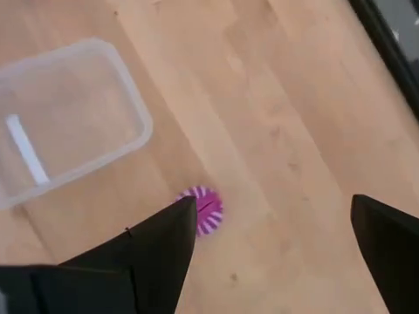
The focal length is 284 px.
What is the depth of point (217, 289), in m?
0.33
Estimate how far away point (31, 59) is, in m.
0.32
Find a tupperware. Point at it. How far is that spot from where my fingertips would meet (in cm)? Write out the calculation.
Where the fingertips would meet: pixel (273, 207), depth ≈ 10.9 cm
Tupperware: pixel (49, 123), depth ≈ 31.5 cm
Forward = object depth - fingertip depth = 31.5 - 10.9 = 20.6 cm
Right of the fingertips ≈ -23.2 cm
Down from the fingertips ≈ -5.8 cm
Distance = √(forward² + right² + down²) = √(20.6² + (-23.2)² + (-5.8)²) = 31.6 cm
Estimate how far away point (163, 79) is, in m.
0.35
